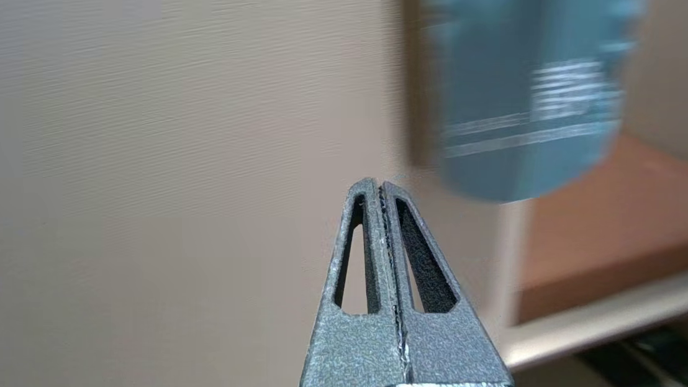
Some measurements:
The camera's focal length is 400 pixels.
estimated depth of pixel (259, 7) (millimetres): 201
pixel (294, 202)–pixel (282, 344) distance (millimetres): 120
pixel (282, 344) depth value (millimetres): 302
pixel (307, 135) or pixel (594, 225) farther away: pixel (594, 225)
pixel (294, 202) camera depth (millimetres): 252
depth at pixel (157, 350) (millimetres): 270
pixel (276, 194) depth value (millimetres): 246
